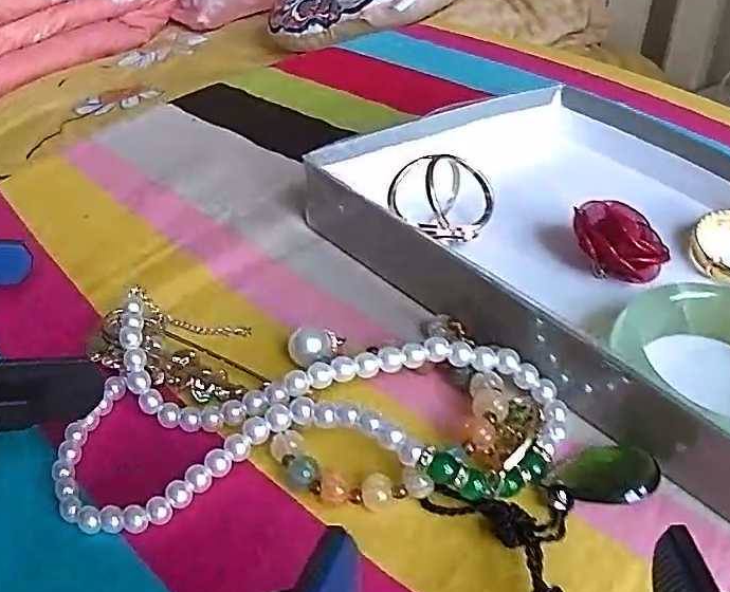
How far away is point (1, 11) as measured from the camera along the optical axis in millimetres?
983

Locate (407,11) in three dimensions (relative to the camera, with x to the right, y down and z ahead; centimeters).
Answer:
(4.3, -39.8, 85.1)

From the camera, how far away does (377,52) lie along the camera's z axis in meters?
0.498

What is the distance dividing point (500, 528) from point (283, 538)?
57 mm

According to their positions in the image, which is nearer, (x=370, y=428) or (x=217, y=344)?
(x=370, y=428)

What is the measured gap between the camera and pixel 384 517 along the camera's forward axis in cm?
16.6

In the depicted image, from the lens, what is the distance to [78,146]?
15.07 inches

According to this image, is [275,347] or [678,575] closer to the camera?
[678,575]

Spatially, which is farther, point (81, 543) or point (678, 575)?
point (81, 543)

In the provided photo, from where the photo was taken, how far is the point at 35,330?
0.785 ft

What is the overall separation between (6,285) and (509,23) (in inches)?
33.99

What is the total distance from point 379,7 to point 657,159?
25.29 inches

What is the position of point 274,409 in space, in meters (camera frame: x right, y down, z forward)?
(-0.026, 0.031, 0.181)

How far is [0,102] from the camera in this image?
1009mm

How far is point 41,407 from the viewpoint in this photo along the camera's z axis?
0.521 ft

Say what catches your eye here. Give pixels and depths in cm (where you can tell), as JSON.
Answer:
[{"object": "jade bangle", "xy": [724, 372]}, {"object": "green-beaded strand", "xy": [491, 473]}, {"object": "grey tray", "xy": [713, 467], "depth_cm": 15.0}, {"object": "pearl necklace", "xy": [226, 425]}, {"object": "black cord", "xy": [533, 562]}]

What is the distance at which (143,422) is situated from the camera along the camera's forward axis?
19.8 centimetres

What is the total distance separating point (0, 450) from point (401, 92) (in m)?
0.324
